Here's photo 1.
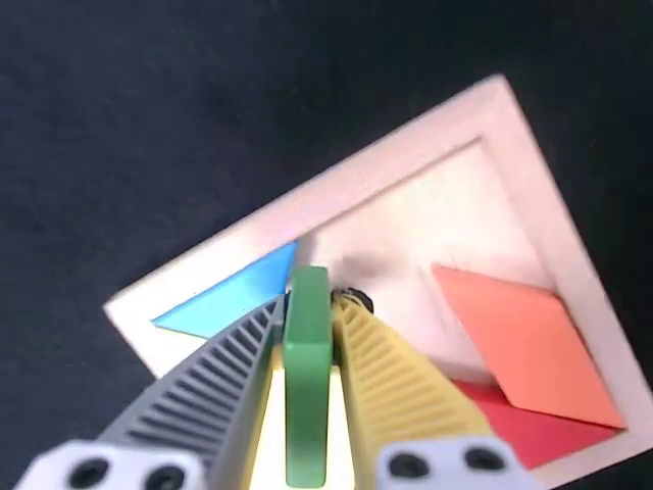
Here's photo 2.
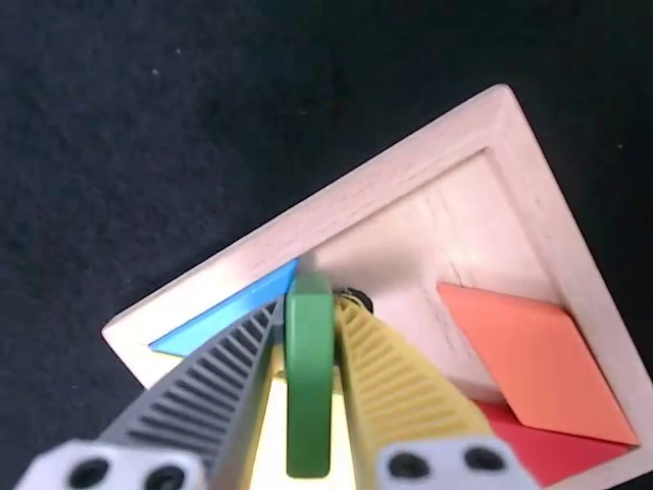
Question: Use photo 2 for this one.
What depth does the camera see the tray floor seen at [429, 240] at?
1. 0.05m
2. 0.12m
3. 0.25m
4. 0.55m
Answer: 2. 0.12m

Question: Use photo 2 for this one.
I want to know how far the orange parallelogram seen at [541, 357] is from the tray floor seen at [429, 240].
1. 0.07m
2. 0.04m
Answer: 2. 0.04m

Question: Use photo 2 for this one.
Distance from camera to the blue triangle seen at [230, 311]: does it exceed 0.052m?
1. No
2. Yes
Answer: 2. Yes

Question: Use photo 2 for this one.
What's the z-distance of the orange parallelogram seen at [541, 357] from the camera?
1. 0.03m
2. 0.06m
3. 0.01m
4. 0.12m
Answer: 4. 0.12m

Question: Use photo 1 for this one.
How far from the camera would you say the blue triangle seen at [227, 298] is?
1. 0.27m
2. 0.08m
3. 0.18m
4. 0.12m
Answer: 4. 0.12m

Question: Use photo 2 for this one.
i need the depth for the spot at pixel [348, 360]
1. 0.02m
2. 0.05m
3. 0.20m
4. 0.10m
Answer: 4. 0.10m

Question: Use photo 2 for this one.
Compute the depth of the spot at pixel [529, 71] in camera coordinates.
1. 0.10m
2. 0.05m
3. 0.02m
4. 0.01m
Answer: 1. 0.10m

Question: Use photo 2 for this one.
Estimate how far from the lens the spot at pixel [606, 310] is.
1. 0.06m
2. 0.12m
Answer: 2. 0.12m

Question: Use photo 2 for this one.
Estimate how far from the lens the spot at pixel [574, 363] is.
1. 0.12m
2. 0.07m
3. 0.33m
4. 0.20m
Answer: 1. 0.12m

